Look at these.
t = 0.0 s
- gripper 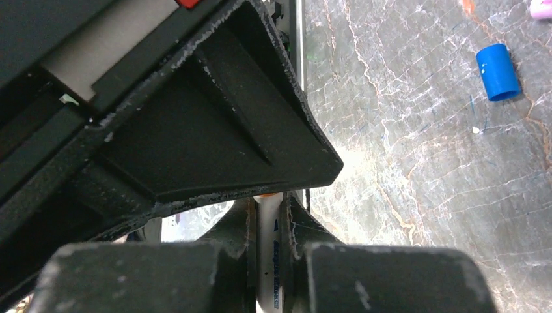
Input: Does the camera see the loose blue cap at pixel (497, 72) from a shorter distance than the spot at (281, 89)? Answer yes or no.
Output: No
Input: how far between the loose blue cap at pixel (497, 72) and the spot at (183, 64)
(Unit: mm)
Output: 179
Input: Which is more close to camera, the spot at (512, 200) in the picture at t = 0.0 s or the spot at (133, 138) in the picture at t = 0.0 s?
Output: spot at (133, 138) in the picture at t = 0.0 s
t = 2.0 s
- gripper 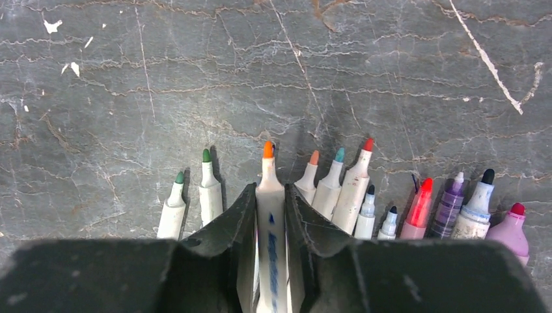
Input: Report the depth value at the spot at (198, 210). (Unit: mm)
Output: 169
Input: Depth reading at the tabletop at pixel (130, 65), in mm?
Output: 156
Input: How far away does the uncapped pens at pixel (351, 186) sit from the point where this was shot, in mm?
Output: 154
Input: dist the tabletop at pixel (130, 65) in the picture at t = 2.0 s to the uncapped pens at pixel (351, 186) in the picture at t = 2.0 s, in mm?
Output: 140
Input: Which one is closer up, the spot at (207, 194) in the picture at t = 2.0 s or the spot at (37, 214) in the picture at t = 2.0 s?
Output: spot at (207, 194) in the picture at t = 2.0 s
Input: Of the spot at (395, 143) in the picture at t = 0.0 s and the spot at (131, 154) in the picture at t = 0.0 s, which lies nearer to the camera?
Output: spot at (131, 154) in the picture at t = 0.0 s
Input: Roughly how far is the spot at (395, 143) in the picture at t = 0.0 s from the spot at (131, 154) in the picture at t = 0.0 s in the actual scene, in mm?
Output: 206
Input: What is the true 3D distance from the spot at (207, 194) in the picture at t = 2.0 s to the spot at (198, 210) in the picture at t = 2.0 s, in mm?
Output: 18
